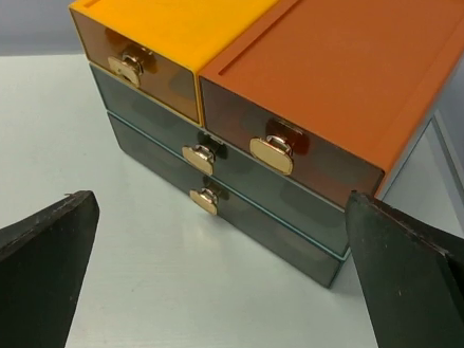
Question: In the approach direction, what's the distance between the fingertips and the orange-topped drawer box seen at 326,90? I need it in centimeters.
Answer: 15.8 centimeters

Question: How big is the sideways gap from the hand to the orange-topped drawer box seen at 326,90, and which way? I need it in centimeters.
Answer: 8.1 centimeters to the right

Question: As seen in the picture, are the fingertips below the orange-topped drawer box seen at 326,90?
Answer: yes

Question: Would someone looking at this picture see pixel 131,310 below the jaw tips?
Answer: yes

